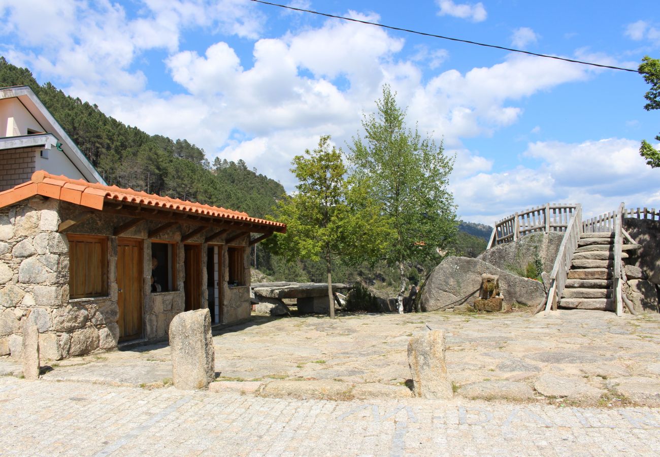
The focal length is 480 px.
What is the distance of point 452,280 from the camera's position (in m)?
14.2

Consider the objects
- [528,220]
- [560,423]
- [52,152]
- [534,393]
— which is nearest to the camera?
[560,423]

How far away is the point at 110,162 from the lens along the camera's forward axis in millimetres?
41281

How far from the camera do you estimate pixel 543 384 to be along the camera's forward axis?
5363 millimetres

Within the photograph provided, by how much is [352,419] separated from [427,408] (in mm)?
783

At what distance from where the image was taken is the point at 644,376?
5660 mm

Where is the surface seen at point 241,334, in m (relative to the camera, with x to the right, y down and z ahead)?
(-1.94, 2.31, 10.45)

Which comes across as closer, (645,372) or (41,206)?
(645,372)

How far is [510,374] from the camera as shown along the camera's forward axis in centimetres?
587

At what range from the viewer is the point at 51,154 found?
13.9 m

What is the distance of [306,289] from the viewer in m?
16.5

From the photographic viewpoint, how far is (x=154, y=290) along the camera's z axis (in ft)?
33.0

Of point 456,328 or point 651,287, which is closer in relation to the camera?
point 456,328

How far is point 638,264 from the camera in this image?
15758 mm

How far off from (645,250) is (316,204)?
436 inches

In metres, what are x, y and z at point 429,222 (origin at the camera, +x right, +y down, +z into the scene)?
(4.16, -0.26, 19.95)

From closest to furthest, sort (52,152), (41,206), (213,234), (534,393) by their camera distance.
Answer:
1. (534,393)
2. (41,206)
3. (213,234)
4. (52,152)

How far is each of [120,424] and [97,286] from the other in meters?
4.40

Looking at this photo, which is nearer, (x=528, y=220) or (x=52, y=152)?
(x=52, y=152)

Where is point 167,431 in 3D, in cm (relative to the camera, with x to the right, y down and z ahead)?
(-147, 184, 433)

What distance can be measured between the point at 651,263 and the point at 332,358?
43.4 ft

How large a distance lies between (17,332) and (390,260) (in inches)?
583

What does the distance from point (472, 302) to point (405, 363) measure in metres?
7.70
